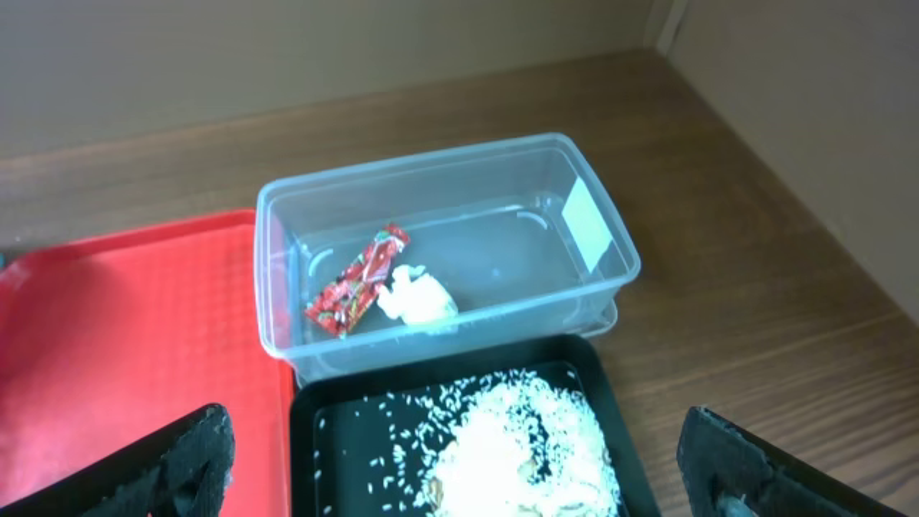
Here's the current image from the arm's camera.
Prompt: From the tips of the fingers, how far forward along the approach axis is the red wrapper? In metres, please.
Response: 0.327 m

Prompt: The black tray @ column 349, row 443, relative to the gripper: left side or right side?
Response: left

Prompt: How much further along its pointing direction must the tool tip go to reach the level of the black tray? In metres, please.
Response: 0.226 m

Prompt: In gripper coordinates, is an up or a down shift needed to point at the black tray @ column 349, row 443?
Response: down

